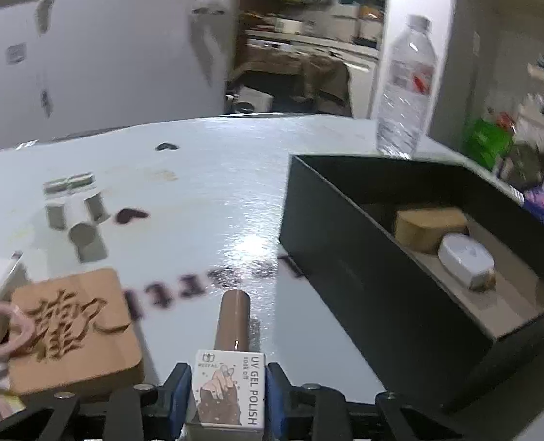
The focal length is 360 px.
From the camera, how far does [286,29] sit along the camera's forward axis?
2561 millimetres

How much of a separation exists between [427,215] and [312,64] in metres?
1.028

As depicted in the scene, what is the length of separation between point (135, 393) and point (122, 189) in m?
0.266

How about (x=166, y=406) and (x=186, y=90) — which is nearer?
(x=166, y=406)

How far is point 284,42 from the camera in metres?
2.592

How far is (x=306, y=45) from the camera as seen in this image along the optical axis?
2.390 meters

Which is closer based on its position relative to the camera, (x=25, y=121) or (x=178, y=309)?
(x=178, y=309)

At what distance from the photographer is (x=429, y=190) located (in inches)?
12.53

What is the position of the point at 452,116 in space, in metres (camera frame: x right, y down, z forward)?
(0.950, -0.582, 1.698)

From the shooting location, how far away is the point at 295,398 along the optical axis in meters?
0.096

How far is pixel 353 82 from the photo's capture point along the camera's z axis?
208.1cm

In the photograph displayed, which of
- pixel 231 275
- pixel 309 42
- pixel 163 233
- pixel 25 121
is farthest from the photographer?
pixel 309 42

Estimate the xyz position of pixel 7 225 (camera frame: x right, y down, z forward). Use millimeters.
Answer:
(-220, -5, 247)

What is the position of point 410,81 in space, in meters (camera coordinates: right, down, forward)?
(0.197, -0.202, 0.461)

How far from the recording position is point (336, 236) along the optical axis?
7.97 inches

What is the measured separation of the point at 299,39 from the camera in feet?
7.977

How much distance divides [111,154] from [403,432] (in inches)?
16.29

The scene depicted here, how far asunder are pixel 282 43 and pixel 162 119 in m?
1.881

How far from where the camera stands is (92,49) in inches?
34.76

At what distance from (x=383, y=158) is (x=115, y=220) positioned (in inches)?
8.61

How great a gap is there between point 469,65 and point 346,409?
6.649 ft

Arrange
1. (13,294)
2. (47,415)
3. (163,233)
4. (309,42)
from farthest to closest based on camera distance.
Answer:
(309,42)
(163,233)
(13,294)
(47,415)

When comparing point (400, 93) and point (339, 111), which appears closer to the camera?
point (400, 93)
